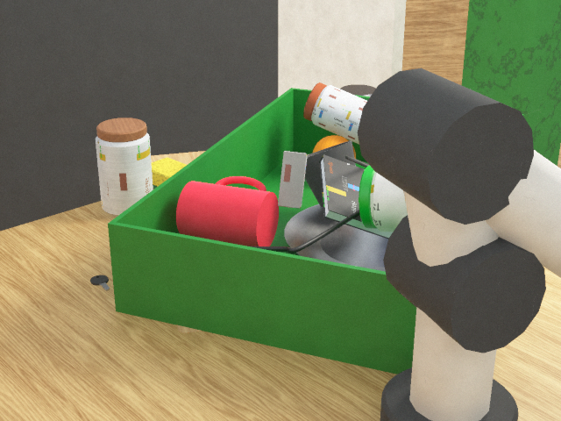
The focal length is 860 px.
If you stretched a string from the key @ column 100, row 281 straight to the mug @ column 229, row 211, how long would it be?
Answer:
19.6 cm
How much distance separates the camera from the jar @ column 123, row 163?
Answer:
126.8 cm
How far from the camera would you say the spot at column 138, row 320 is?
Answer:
104.2 cm
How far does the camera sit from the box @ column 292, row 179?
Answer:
112.4 cm
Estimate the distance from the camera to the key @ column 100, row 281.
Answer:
112.3 cm
